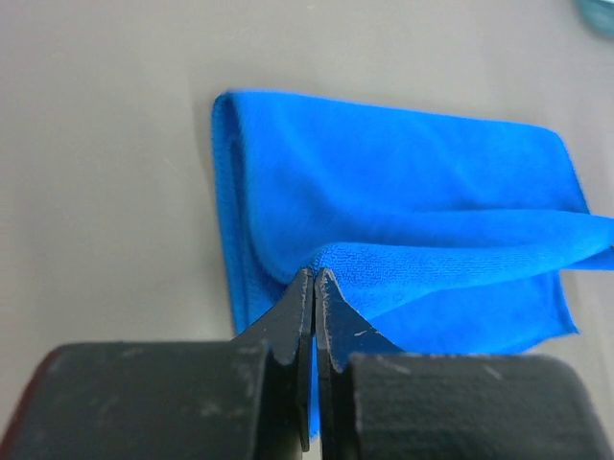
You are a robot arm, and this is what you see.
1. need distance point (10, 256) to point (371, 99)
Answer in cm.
22.5
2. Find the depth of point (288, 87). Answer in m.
0.231
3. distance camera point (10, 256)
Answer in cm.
15.7
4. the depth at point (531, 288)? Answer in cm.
31.4
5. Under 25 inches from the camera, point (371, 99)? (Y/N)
Y.
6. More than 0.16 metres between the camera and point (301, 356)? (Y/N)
N.
